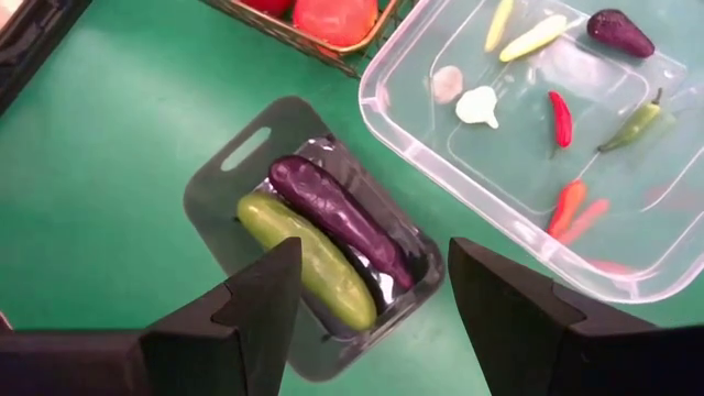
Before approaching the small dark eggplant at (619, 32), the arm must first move 21.7 centimetres right and 8.0 centimetres up.
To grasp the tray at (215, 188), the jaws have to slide left.
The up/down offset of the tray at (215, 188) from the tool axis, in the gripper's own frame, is 5.1 centimetres down.
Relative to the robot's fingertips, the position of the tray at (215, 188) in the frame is higher.
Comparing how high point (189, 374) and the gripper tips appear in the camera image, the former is lower.
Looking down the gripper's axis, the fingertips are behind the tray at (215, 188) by 21.2 centimetres.
